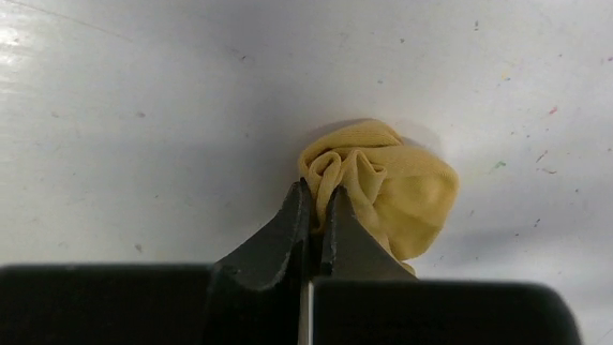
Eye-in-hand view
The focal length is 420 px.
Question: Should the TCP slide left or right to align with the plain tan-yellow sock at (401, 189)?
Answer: The answer is right.

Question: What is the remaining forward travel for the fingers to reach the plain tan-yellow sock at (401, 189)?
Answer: 1.2 centimetres forward.

